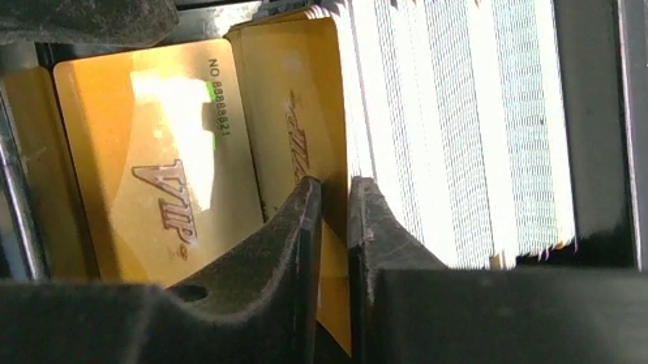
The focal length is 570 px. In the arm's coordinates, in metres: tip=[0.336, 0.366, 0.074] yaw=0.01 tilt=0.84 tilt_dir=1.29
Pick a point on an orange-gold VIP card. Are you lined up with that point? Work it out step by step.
Orange-gold VIP card: pixel (151, 102)
Where the gripper would land if it went straight down: (293, 159)
Offset right in the image ≈ -0.046 m
Offset up in the image ≈ 0.022 m
Image right, in the arm's axes = (cos(yaw), sin(yaw)) = (cos(0.01), sin(0.01)) = (1.000, 0.010)
Image up, in the arm's axes = (-sin(yaw), cos(yaw)) = (-0.010, 1.000)
Move = offset right × image right + offset up × image up = -0.046 × (1.000, 0.010) + 0.022 × (-0.010, 1.000) = (-0.046, 0.022) m
New position = tip + move = (0.336, 0.366) + (-0.046, 0.022) = (0.290, 0.388) m
Length of the move = √((-0.046)² + 0.022²) = 0.051 m
Lined up (within 0.02 m)? 0.051 ≥ 0.02, so no
